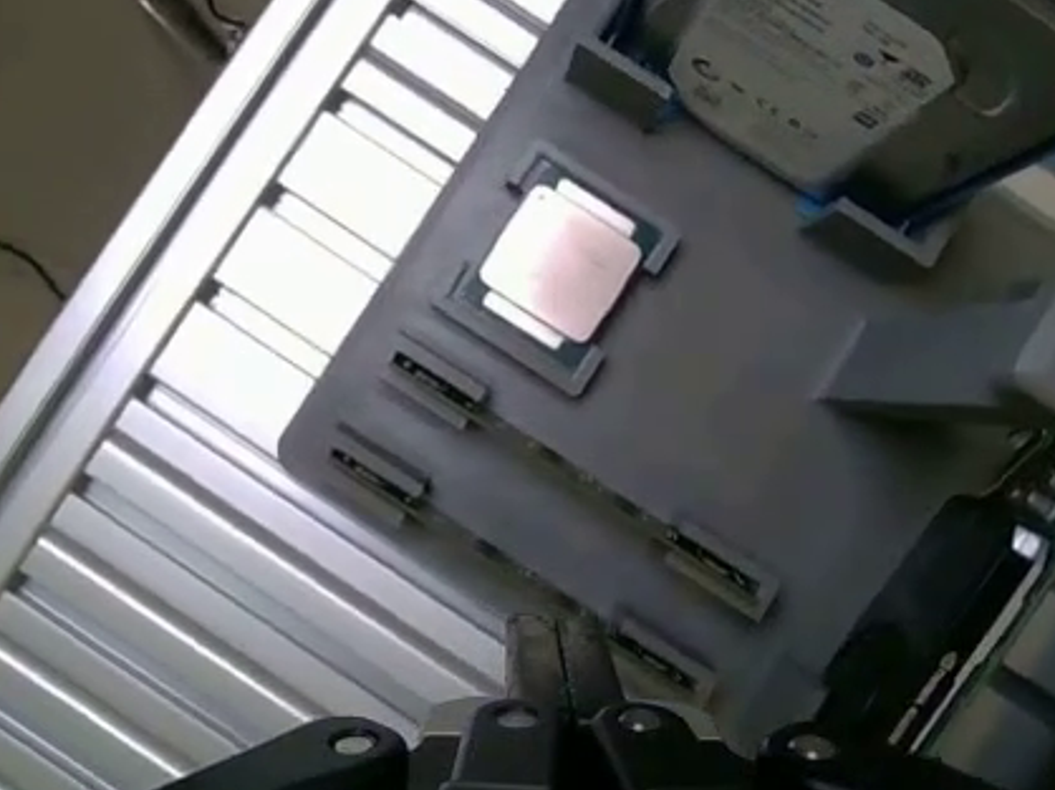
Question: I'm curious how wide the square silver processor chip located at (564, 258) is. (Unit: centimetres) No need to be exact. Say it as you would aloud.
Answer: four centimetres

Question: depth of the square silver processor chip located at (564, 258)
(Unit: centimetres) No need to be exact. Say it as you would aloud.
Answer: thirty-two centimetres

